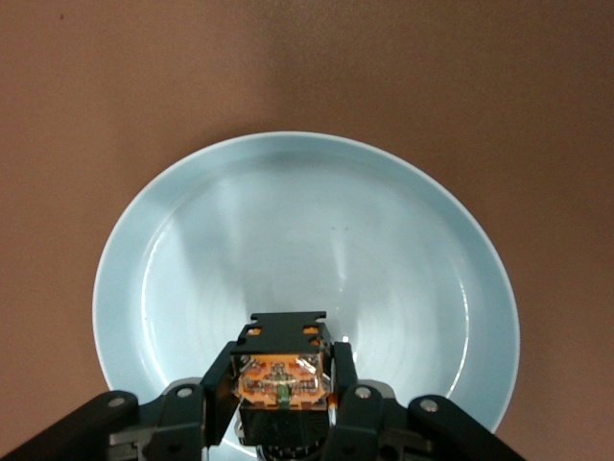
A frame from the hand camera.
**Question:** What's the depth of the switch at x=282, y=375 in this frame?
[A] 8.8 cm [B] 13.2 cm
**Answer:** B

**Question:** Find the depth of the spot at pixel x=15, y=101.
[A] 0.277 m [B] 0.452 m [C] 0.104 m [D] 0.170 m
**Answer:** D

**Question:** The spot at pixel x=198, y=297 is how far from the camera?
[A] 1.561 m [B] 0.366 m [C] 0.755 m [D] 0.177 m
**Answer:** D

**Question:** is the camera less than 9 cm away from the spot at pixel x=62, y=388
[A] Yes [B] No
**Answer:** B

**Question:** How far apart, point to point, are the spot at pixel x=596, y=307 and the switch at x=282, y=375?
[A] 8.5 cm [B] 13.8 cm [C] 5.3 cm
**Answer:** B

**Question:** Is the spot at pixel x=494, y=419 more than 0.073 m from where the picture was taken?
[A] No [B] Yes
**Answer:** B

